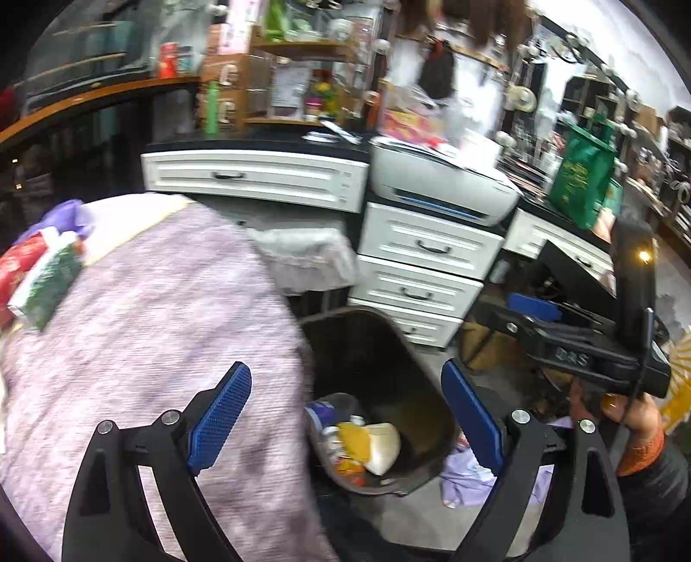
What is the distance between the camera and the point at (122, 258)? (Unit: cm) about 24 centimetres
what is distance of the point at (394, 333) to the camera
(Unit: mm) about 450 millimetres
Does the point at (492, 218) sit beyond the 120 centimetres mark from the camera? no
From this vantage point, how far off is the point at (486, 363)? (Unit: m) about 0.99 metres
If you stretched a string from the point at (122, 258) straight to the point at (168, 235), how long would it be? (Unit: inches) about 3 inches
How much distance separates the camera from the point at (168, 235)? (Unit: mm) about 283 millimetres
